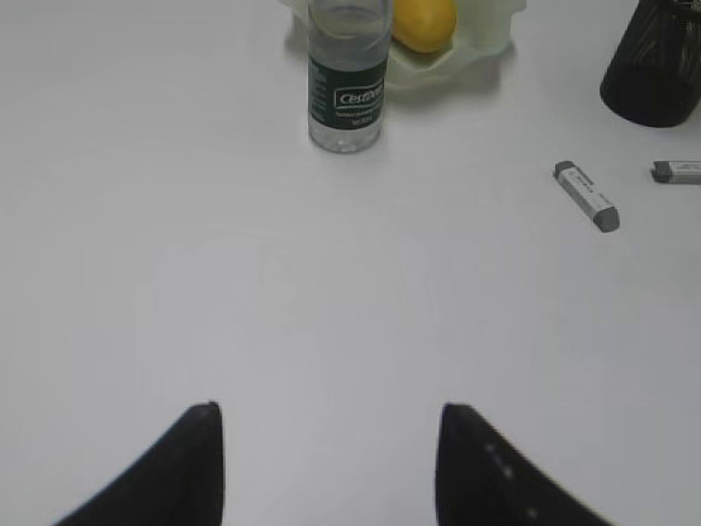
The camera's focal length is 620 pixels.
- the bottle depth: 42 cm
- the bottle side relative to gripper (left/right): right
- wrist image vertical delta from the gripper's centerline to the bottle: 8 cm up
